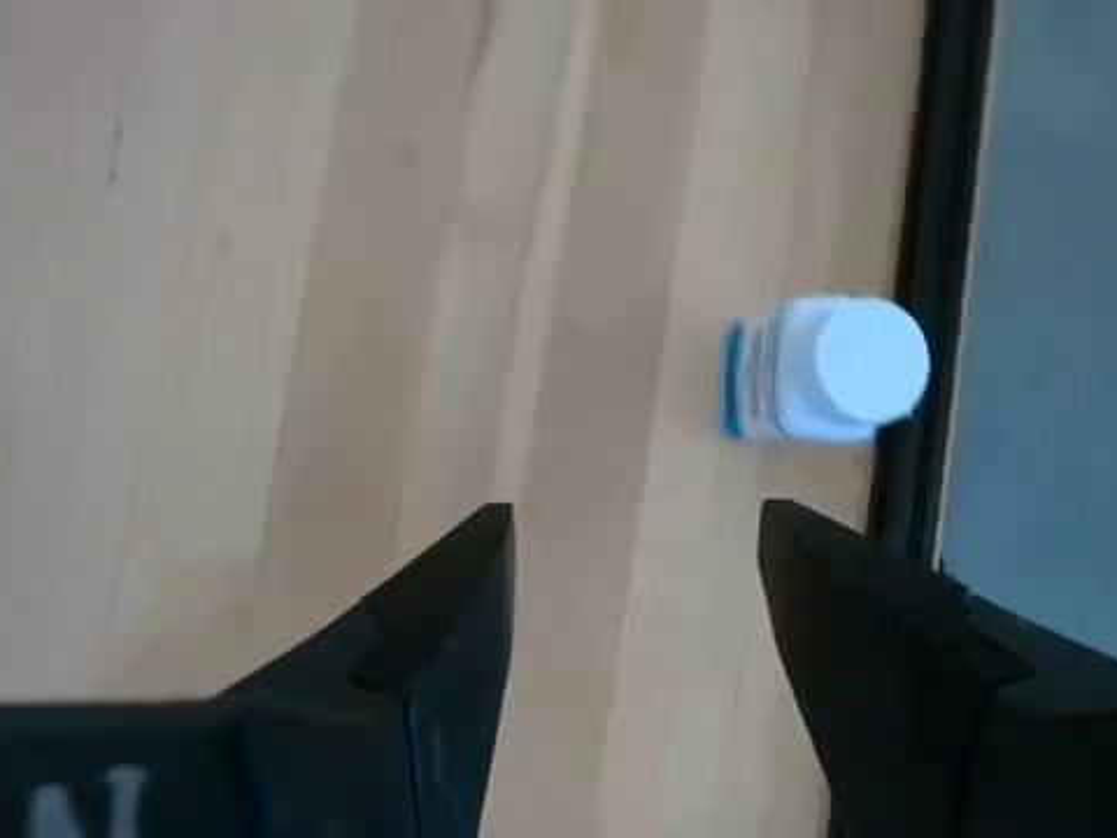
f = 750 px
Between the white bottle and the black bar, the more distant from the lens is the black bar.
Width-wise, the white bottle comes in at 48 millimeters.
